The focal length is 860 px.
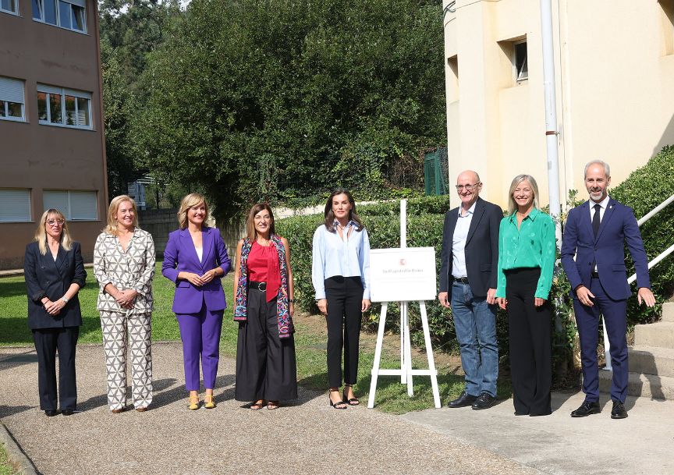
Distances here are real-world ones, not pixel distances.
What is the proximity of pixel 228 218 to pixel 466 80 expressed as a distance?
54.2 feet

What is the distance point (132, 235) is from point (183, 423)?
1.89m

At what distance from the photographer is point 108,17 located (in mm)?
68438

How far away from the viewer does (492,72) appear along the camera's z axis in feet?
44.2

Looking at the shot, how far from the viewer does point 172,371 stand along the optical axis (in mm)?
10188

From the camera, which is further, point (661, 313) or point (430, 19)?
point (430, 19)

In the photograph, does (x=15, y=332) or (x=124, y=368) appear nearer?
(x=124, y=368)

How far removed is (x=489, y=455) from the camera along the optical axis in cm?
584

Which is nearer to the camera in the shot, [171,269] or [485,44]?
[171,269]

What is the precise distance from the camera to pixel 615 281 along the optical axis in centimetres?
688

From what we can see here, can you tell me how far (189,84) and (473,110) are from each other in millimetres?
15352

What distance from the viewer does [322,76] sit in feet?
86.2

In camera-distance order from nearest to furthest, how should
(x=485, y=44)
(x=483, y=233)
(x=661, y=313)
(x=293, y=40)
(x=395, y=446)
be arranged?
(x=395, y=446), (x=483, y=233), (x=661, y=313), (x=485, y=44), (x=293, y=40)

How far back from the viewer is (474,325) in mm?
7562

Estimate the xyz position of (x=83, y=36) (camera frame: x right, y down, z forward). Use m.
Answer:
(-9.50, -7.53, 32.00)

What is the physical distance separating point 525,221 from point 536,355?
113 cm

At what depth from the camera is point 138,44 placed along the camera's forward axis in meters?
66.3

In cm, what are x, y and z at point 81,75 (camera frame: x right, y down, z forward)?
(-953, -605, 3189)

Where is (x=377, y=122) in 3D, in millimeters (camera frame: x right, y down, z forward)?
(1252, -3573, 26641)

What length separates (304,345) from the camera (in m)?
12.0

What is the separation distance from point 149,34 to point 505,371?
205 ft

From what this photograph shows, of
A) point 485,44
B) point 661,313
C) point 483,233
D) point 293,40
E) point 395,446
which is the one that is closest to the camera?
point 395,446

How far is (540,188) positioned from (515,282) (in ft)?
19.7
